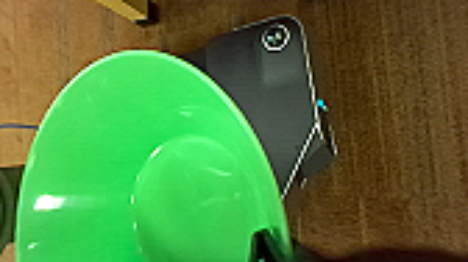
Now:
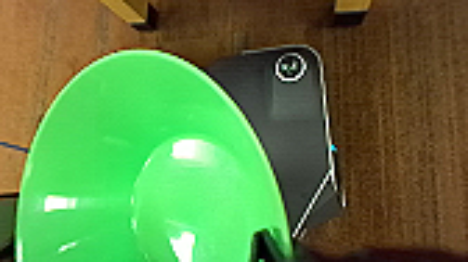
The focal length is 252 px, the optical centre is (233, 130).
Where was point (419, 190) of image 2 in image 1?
[415, 144]
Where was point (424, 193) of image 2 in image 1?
[420, 146]
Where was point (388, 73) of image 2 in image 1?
[380, 36]
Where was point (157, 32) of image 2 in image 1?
[159, 24]
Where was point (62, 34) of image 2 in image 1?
[74, 39]
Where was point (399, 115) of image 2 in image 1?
[393, 76]
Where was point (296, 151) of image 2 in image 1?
[289, 120]
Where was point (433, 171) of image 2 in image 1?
[427, 125]
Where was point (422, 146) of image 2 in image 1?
[416, 102]
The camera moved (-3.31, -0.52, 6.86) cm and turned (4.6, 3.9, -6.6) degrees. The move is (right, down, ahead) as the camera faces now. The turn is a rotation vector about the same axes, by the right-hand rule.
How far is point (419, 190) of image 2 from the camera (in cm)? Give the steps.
Match in image 1: (415, 144)
Lens distortion: small
Without the rotation = (415, 144) rotated by (-4.6, -3.9, 6.6) degrees = (388, 183)
Parallax in x = 388 - 419 = -31 px
Pixels from centre = 388 - 233 = 155 px
Depth = (focal length × move right - pixels from centre × move ahead) / parallax = (252 × (-3.31) - 155 × 6.86) / (-31) = (-834.12 - 1063.3) / (-31) = -1897.42 / (-31) = 61.2 cm
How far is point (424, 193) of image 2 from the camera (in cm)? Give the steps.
Match in image 1: (420, 146)
Lens distortion: small
Without the rotation = (420, 146) rotated by (-4.6, -3.9, 6.6) degrees = (393, 185)
Parallax in x = 393 - 424 = -31 px
Pixels from centre = 393 - 233 = 160 px
Depth = (focal length × move right - pixels from centre × move ahead) / parallax = (252 × (-3.31) - 160 × 6.86) / (-31) = (-834.12 - 1097.6) / (-31) = -1931.72 / (-31) = 62.3 cm
